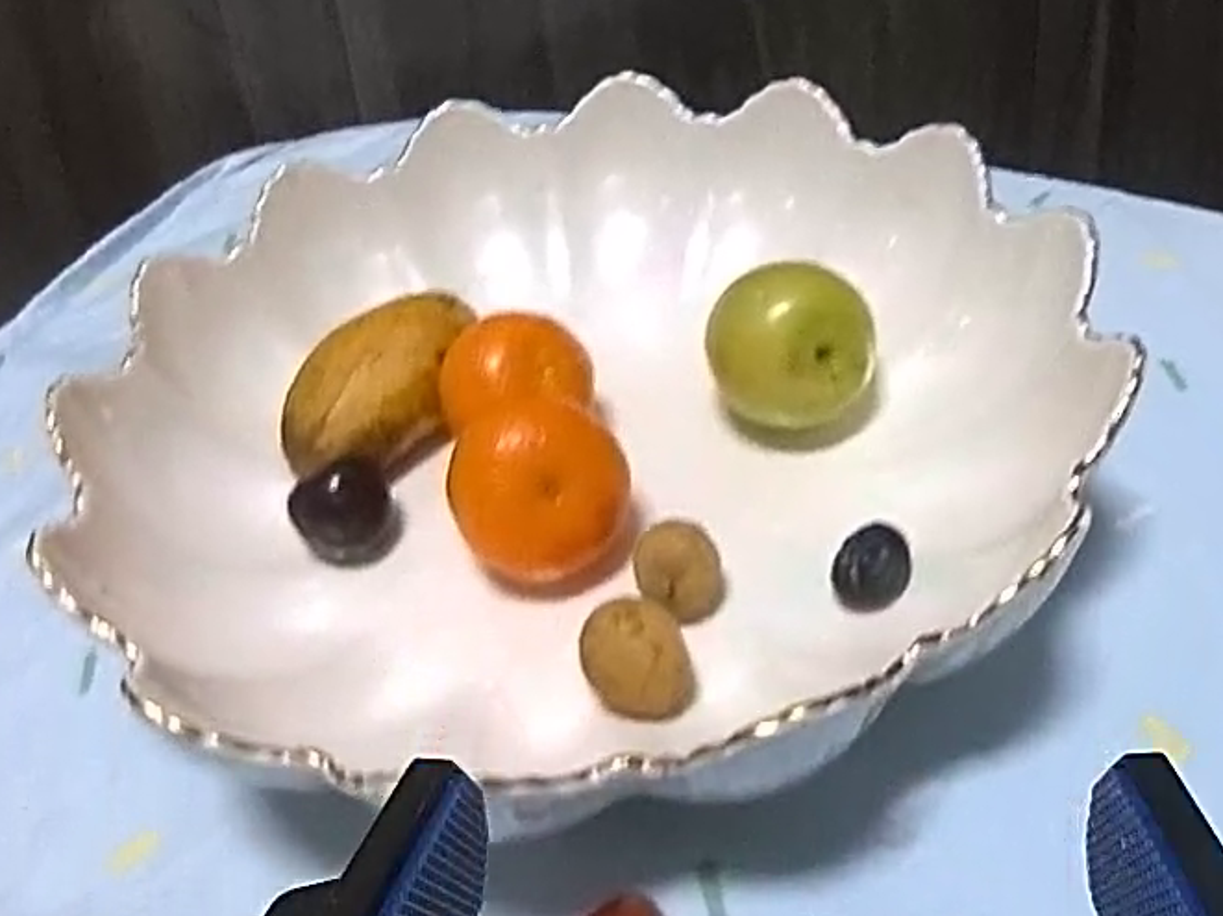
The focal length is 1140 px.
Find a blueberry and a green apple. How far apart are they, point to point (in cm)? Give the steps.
Blueberry: at (876, 565), depth ≈ 27.4 cm
Green apple: at (792, 346), depth ≈ 30.9 cm
Difference in the image plane ≈ 6.0 cm
Depth difference = 30.9 − 27.4 = 3.5 cm
Straight-line distance = √(difference in the image plane² + depth difference²) = √(6.0² + 3.5²) = 6.9 cm
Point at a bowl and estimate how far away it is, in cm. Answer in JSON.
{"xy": [618, 213], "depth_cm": 38.7}
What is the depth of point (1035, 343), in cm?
30.0
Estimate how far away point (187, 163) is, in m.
0.56
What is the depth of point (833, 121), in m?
0.37
